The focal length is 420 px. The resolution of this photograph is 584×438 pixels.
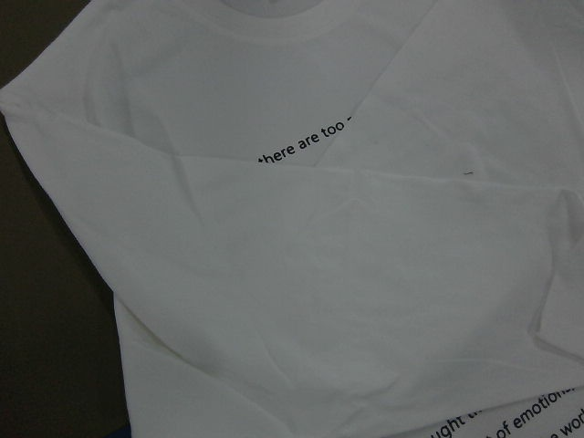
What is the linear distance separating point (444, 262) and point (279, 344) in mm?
133

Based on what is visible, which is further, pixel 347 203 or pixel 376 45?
pixel 376 45

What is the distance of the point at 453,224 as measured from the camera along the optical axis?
318mm

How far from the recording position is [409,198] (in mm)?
320

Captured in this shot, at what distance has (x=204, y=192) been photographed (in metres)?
0.30

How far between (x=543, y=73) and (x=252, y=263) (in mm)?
296

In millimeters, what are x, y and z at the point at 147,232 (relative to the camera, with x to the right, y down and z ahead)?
(-100, 7, 292)

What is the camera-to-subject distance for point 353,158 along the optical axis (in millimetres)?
323

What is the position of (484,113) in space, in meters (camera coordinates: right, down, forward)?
(0.156, -0.088, 0.346)

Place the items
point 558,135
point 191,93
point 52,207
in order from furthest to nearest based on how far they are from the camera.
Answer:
point 558,135, point 191,93, point 52,207

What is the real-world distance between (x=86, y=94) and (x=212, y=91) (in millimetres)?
91

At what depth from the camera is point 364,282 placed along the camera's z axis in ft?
0.98

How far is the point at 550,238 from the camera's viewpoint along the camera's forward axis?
0.32m

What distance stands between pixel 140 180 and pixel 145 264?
0.06 m

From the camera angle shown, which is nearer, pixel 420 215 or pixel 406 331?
pixel 406 331

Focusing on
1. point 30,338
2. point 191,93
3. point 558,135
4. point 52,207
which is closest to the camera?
point 30,338

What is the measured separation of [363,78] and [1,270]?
0.29 metres

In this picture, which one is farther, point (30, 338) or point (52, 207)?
point (52, 207)

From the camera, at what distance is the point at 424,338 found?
0.962 feet

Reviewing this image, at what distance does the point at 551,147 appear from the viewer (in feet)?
1.13

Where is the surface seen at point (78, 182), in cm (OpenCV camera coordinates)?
(-14.9, -2.7, 29.5)

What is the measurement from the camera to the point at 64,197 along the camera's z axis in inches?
11.48

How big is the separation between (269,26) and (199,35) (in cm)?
5.7
